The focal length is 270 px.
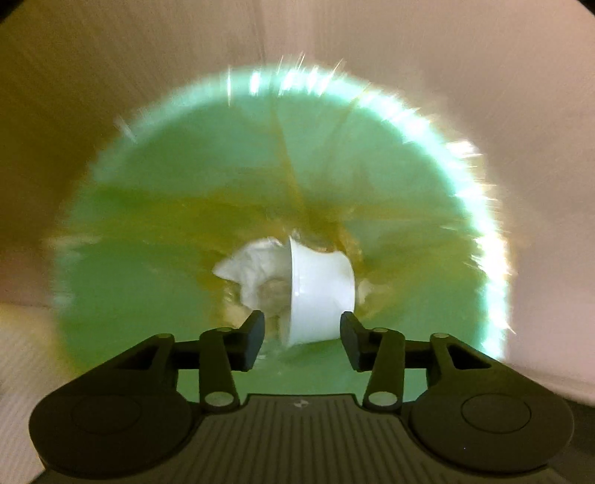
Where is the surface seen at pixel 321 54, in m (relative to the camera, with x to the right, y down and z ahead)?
(0.014, -0.134, 0.154)

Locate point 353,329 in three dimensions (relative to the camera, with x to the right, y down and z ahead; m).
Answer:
(0.020, 0.030, 0.099)

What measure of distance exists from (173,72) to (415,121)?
16.7 centimetres

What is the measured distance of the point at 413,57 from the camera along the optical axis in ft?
0.410

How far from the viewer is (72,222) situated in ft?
0.501

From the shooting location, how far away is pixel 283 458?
0.040 meters

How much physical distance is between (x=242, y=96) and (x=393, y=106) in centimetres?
10.6

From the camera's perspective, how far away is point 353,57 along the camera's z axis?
0.487 feet

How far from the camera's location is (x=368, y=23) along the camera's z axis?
0.126 meters

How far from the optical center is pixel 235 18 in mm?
134

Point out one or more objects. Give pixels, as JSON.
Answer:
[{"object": "crumpled white paper", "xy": [253, 268]}, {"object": "white cup", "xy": [319, 293]}]

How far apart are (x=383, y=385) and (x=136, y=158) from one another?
0.687 ft

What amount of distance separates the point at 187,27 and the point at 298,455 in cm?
21.2

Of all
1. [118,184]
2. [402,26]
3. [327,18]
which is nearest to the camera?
[402,26]

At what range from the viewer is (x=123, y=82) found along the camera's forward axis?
0.132m

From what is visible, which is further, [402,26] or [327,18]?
[327,18]

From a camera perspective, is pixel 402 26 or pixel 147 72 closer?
pixel 402 26

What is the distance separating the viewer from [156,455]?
0.036m
